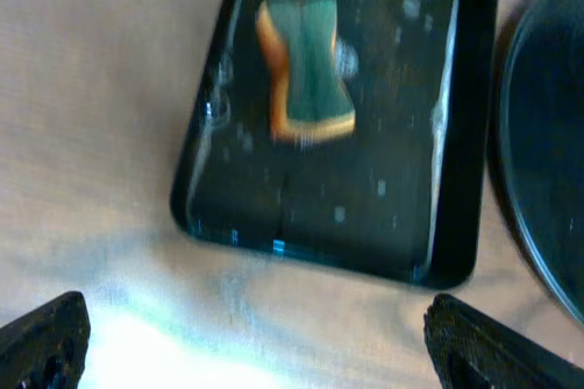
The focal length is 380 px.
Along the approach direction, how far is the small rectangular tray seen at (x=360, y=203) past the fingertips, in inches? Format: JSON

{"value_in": 6.1}

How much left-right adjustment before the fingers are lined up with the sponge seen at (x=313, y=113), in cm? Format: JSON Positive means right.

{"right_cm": 3.6}

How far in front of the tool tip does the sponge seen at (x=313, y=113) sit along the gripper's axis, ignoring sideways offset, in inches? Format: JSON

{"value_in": 6.4}

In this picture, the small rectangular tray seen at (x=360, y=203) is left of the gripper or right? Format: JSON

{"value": "right"}

